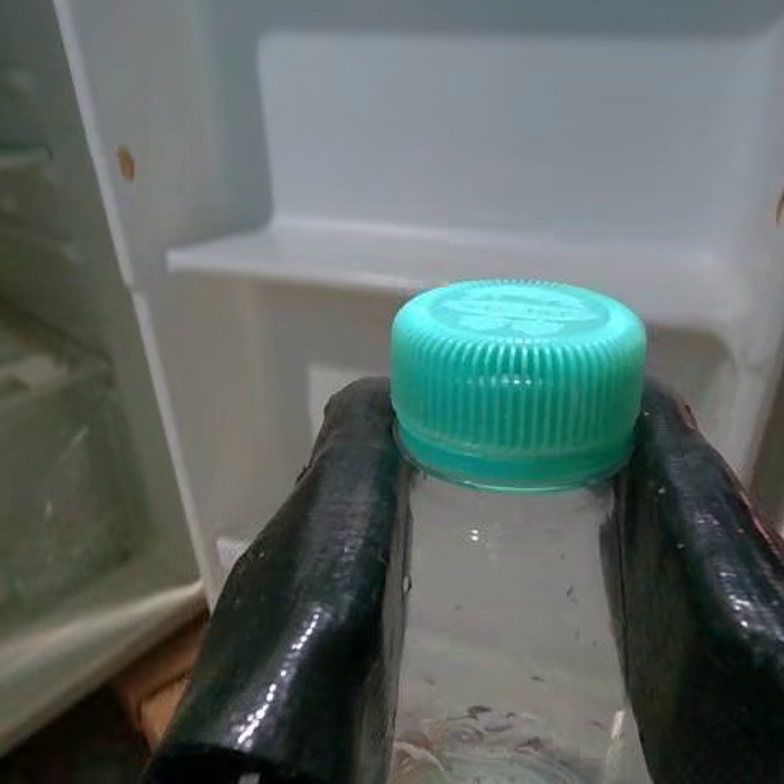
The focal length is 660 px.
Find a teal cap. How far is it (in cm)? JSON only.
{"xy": [516, 374], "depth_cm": 6.7}
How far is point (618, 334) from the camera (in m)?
0.074
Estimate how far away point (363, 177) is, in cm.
39.0
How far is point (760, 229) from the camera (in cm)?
29.5
